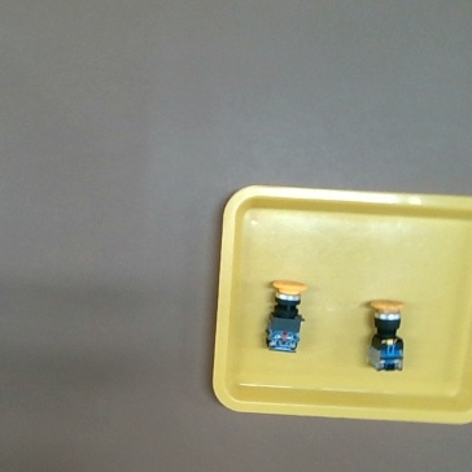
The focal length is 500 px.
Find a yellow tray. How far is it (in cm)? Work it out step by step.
Pixel: (435, 253)
Edge pixels: (360, 418), (372, 194)
Span in the image = sqrt((372 - 360)**2 + (418 - 194)**2) = 224 px
True span ~ 26.2 cm
Depth = focal length * true span / span in the image = 500 * 26.2 / 224 = 58.5 cm
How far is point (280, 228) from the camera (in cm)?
58.7
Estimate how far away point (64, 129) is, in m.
0.57
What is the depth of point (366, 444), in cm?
62.9
